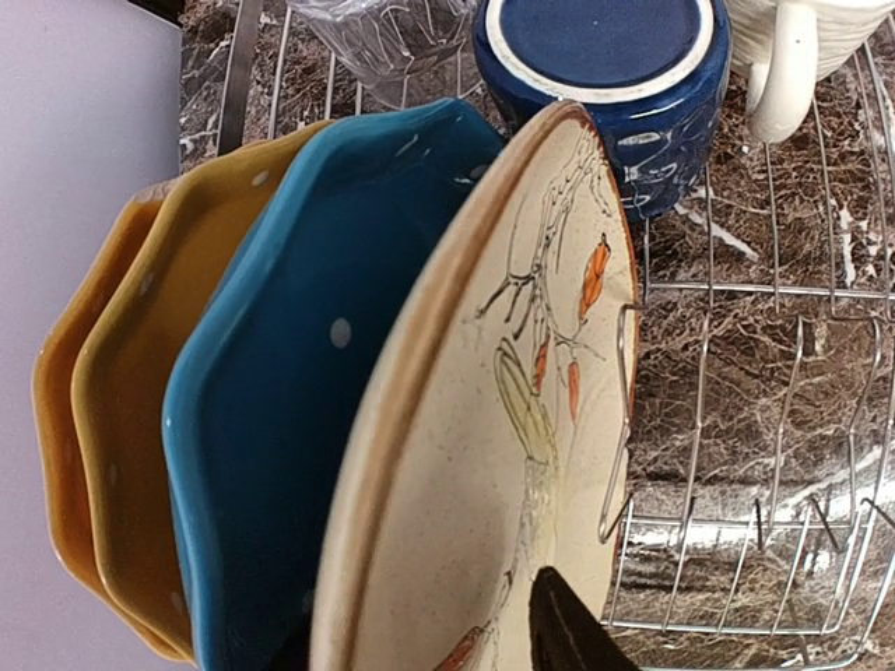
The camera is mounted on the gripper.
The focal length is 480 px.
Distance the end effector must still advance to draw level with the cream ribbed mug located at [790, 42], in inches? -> About 2.8 in, forward only.
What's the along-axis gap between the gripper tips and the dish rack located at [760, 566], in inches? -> 2.6 in ahead.
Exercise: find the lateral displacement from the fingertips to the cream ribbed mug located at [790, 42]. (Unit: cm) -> Estimate: 11.1 cm to the right.
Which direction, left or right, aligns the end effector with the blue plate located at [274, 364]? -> Looks like left.
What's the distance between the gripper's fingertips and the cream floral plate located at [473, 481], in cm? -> Close to 2.7 cm.
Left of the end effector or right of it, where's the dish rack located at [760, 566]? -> right
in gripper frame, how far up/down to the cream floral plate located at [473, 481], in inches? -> Move the gripper 1.0 in up.
